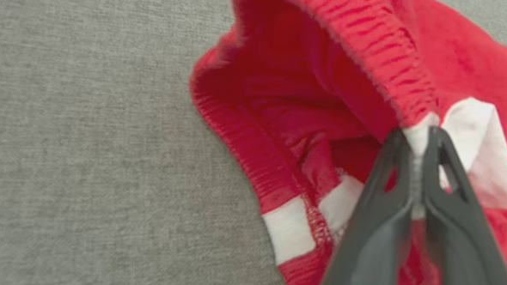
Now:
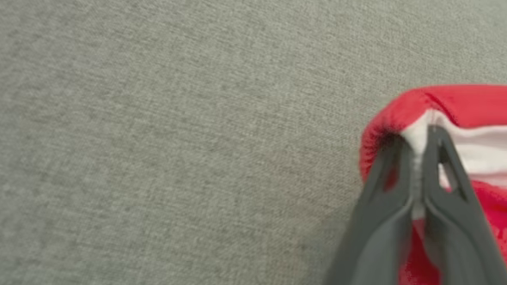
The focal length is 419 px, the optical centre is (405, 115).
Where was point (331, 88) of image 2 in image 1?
[6, 93]
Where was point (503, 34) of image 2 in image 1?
out of view
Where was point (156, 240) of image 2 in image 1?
out of view
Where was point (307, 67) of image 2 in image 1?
out of view
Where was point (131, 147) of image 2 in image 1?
out of view
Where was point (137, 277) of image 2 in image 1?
out of view
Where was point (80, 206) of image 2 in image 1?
out of view
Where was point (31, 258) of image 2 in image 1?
out of view
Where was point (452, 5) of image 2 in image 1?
out of view
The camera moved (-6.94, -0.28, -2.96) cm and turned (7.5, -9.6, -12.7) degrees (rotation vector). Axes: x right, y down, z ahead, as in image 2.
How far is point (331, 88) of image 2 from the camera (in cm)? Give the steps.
Same point in image 1: (6, 93)
Lens distortion: too large to triangulate
Estimated depth: about 17.7 cm
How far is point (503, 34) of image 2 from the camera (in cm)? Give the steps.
Same point in image 1: out of view, so can't triangulate
Estimated depth: about 29.7 cm
